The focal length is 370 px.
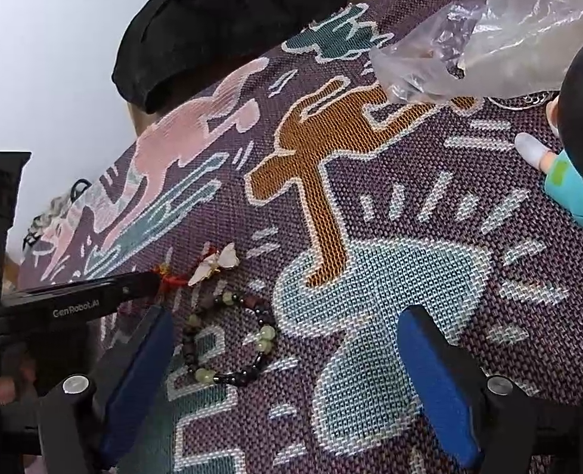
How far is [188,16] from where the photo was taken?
51.1cm

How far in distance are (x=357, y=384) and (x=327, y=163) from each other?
0.479 ft

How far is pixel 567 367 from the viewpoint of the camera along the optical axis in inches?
3.90

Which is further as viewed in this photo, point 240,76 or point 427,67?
point 240,76

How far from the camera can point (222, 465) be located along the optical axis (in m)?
0.156

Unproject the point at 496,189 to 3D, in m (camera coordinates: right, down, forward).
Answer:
(0.099, -0.021, 0.157)

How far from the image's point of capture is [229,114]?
38.2cm

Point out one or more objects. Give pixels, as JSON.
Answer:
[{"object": "red bracelet", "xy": [173, 278]}, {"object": "bead bracelet", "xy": [230, 344]}]

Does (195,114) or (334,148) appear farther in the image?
(195,114)

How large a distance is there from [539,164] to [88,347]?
1.169 ft

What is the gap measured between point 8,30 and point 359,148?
1852mm

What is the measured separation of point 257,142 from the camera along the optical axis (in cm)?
30.6

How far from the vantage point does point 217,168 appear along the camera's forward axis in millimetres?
322

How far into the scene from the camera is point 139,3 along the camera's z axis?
1.241 meters

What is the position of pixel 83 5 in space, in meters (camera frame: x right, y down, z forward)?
(-0.903, -0.995, 1.170)

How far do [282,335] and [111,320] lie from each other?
183 mm

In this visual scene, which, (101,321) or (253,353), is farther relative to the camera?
(101,321)

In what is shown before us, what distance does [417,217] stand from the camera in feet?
0.580
